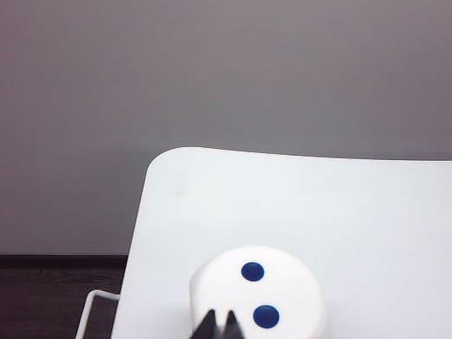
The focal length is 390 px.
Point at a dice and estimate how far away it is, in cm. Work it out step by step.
Pixel: (288, 292)
Edge pixels: (191, 309), (326, 309)
Size in pixels = 326 − 191 = 135 px
Real size ≈ 7.9 cm
Distance from the camera = focal length × real size / size in pixels = 390 × 7.9 / 135 = 22.8 cm
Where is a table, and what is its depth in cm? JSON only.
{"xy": [387, 237], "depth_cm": 38.8}
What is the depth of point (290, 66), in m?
0.78
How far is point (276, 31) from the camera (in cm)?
73.2
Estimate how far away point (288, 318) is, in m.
0.22
